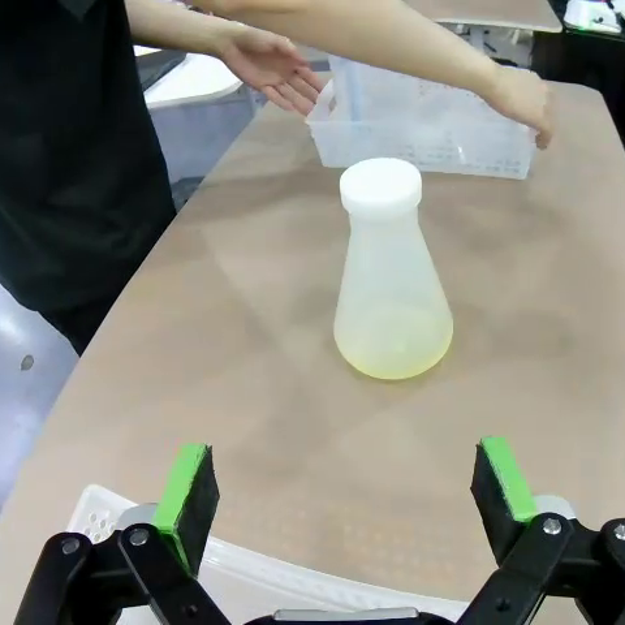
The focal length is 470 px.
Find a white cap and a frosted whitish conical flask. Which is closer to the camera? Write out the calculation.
White cap: at (379, 188), depth ~ 28.3 cm
Frosted whitish conical flask: at (393, 319), depth ~ 34.9 cm
Compare the depths: 28.3 < 34.9
Closer: white cap
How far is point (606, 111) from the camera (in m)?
0.65
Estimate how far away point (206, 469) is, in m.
0.13
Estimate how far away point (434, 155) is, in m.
0.55
